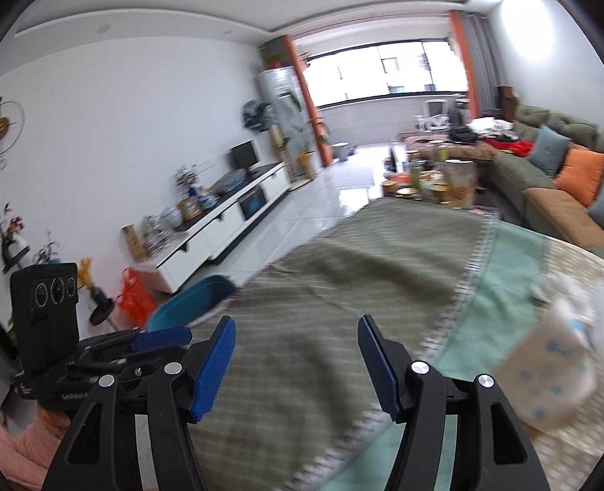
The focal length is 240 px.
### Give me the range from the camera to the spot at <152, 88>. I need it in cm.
I'd estimate 142 cm.

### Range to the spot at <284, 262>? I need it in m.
0.29 m.

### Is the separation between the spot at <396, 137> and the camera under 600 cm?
yes

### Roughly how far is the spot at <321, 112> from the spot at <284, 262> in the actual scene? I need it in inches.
It's about 181 in.

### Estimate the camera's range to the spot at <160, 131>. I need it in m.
1.57 m.

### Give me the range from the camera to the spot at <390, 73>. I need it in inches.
About 130 in from the camera.

